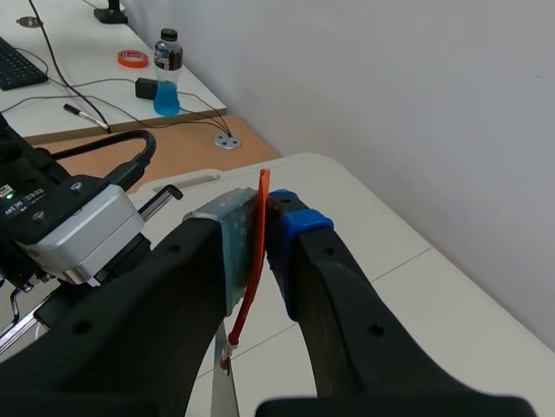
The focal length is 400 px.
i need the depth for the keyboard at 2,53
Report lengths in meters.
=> 1.111 metres
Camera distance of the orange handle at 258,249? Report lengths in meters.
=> 0.124 metres
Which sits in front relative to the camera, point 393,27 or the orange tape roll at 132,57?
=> Point 393,27
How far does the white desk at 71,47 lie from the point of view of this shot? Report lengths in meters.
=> 1.246 metres
